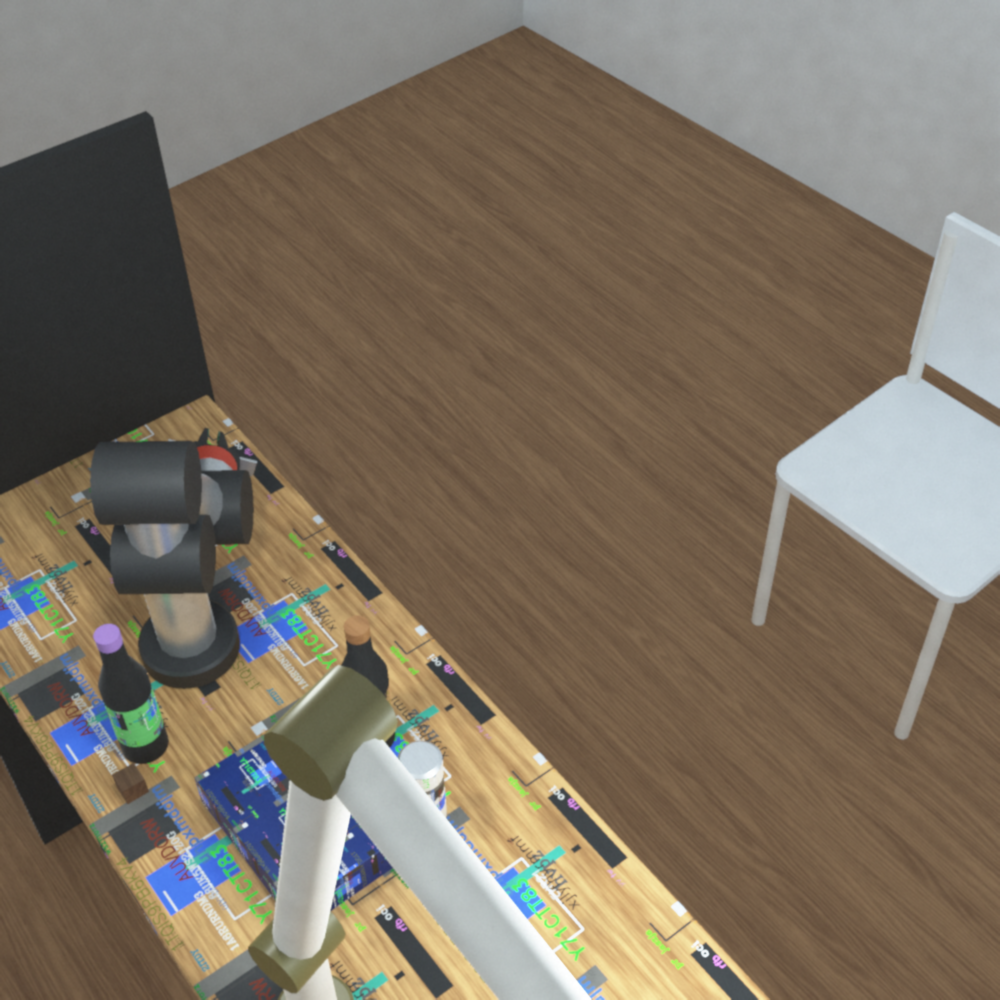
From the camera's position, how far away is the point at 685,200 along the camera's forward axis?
4.073 meters

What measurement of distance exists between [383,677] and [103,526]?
597mm

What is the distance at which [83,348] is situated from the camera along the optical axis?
207.6 cm

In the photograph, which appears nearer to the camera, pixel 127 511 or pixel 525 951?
pixel 525 951

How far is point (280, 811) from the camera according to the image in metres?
1.705

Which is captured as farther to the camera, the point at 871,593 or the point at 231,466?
the point at 871,593

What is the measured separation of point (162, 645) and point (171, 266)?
0.569 meters

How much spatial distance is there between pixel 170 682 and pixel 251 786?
23.1cm

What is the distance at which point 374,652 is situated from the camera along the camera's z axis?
171.7 cm

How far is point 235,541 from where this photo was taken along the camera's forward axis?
189.2 cm

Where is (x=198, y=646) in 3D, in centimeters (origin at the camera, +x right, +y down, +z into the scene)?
(-39.5, 19.2, 188.3)

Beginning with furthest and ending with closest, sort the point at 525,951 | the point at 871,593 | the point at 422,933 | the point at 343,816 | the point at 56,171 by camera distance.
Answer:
the point at 871,593 > the point at 56,171 > the point at 422,933 > the point at 343,816 > the point at 525,951

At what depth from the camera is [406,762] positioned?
1.660 m

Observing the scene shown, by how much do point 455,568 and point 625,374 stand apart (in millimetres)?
749

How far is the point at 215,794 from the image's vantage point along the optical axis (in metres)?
1.722

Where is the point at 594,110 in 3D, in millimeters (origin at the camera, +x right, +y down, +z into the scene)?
(289, -1192, 4394)

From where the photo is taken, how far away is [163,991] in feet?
8.244
